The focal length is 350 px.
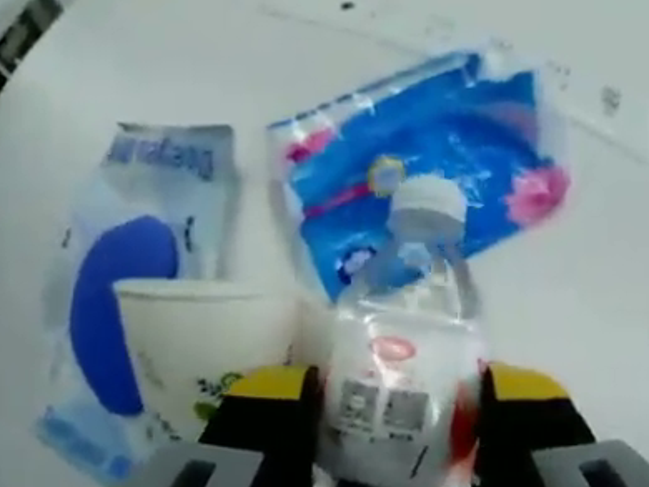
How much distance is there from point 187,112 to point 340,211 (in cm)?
13.7

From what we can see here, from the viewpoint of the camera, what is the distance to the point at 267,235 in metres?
0.174

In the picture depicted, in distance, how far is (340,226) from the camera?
0.153m

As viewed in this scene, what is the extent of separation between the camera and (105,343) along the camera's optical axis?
6.43 inches

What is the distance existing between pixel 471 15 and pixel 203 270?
0.238 metres

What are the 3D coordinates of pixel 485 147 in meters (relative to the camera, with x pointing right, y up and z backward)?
(0.075, 0.045, -0.150)

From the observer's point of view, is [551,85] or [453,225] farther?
[551,85]

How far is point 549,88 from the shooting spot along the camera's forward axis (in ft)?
0.555

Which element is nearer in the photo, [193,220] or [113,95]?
[193,220]

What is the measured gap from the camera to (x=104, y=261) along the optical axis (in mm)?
176

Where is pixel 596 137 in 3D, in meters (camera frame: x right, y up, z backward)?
(0.158, 0.061, -0.155)

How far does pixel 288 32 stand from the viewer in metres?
0.218

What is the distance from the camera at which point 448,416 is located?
87 mm

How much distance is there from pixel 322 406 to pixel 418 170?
0.358 feet

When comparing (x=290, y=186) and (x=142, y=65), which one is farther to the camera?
(x=142, y=65)

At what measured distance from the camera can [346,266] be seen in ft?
0.503

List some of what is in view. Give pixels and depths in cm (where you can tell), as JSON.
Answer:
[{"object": "blue packet", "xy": [428, 165], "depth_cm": 15.4}, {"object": "clear bottle", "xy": [403, 423]}, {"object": "flat plastic bag", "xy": [104, 319], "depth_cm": 16.7}, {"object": "white paper cup", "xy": [203, 339]}]

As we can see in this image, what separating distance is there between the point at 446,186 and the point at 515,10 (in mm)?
185
